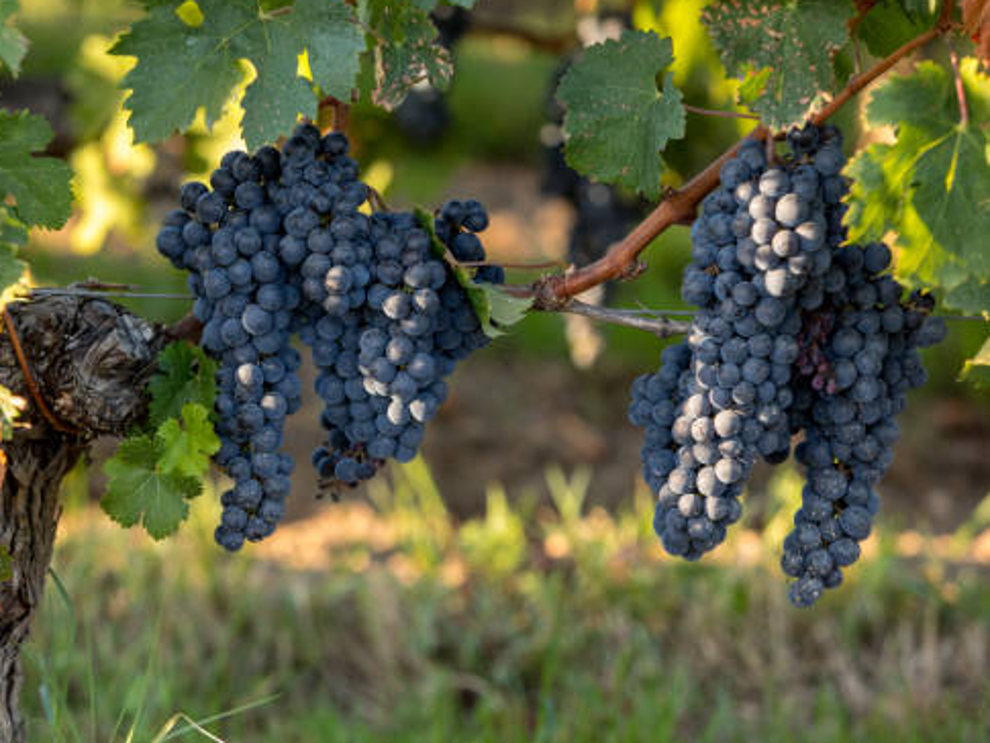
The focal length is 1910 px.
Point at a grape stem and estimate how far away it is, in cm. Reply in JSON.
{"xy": [690, 199], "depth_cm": 86.4}
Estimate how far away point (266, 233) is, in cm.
84.2
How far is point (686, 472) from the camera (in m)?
0.830
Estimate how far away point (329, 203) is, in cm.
83.5
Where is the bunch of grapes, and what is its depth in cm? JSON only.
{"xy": [782, 364], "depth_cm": 81.8}
